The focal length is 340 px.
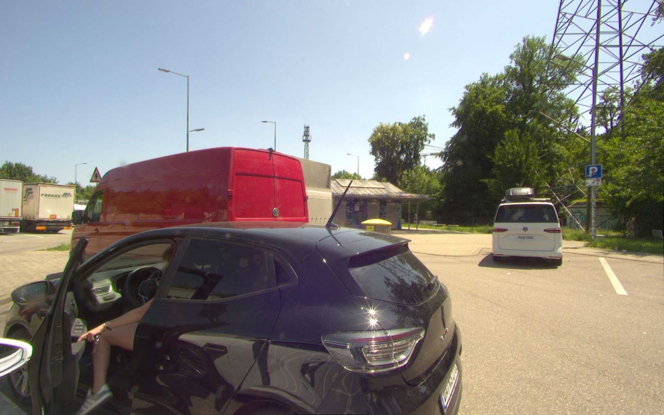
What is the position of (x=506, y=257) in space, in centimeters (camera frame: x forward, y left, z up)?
(1016, -520, -124)

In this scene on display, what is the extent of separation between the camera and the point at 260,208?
208 inches

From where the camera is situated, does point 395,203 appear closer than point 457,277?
No

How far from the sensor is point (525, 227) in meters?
9.95

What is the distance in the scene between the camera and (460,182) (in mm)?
50161

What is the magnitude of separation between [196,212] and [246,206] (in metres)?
0.85

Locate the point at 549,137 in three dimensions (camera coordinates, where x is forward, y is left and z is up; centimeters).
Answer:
(4248, -2711, 919)

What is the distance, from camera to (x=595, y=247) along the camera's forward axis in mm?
15222

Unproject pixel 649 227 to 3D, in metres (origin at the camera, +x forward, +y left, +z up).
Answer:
(24.90, -23.24, -0.92)

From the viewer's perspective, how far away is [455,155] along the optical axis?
50.9 metres

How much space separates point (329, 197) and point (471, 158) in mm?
45290

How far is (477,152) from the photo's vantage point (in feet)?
174

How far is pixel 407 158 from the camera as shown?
6250 cm

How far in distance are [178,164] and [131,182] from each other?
1.68m

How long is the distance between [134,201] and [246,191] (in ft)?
9.44

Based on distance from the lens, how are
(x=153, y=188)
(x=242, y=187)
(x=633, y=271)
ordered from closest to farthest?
(x=242, y=187) < (x=153, y=188) < (x=633, y=271)

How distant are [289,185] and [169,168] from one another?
2080 mm

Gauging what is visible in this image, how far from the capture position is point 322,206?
922cm

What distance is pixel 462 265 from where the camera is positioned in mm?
10446

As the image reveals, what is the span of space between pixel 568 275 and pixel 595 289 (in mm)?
1634

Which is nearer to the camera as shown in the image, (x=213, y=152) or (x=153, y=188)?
(x=213, y=152)

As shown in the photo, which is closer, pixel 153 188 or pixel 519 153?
pixel 153 188

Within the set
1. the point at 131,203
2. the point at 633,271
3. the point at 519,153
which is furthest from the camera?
the point at 519,153
